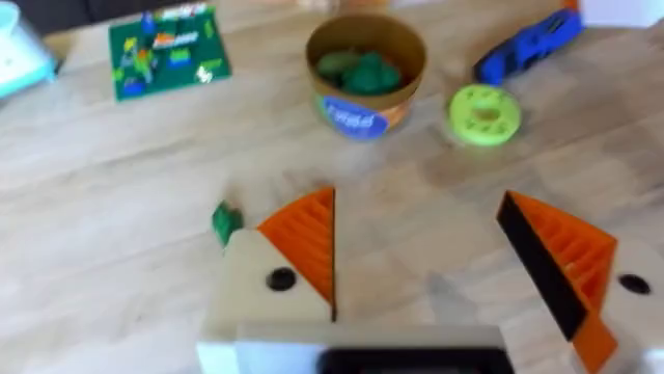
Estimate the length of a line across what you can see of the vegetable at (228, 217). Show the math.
Actual size ~ 3.7 cm
Edge pixels: (215, 232), (237, 208)
Size in pixels = sqrt((237 - 215)**2 + (232 - 208)**2) = 33 px
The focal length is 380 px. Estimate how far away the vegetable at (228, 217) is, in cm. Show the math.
Distance from the camera = focal length * actual size / size in pixels = 380 * 3.7 / 33 = 42.6 cm
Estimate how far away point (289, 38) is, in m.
0.59
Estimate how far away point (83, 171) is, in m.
0.48
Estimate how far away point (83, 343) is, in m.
0.39
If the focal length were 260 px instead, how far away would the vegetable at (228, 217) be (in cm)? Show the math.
Distance from the camera = focal length * actual size / size in pixels = 260 * 3.7 / 33 = 29.2 cm
